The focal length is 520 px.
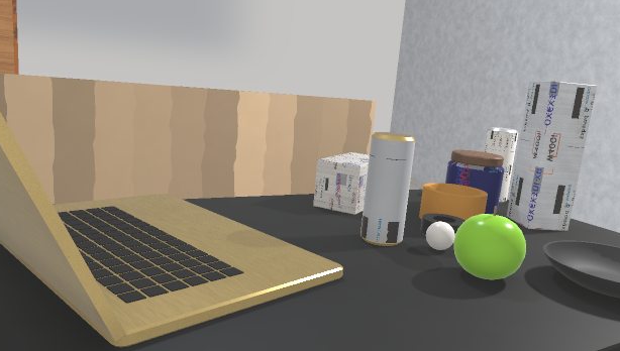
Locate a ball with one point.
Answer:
[440, 235]

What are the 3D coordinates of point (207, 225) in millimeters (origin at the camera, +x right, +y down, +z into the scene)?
(-120, 59, 605)

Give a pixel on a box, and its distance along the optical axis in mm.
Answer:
[550, 153], 744 mm

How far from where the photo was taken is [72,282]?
0.343m

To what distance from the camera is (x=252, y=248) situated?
21.15 inches

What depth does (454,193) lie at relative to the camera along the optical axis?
0.805 meters

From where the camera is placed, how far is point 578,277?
0.511m

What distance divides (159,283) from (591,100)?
64.3 cm

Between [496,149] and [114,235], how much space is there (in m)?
0.661

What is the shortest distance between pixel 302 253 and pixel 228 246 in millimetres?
77

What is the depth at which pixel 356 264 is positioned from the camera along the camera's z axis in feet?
1.804

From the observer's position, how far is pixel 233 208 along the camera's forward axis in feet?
2.420

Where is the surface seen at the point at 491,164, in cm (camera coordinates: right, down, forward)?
(28.4, -1.7, 80.1)

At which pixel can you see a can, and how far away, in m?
(387, 188), 0.606 m

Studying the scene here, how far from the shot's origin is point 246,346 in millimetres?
365

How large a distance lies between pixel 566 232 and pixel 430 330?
17.95 inches

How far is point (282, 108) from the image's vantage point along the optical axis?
1212mm
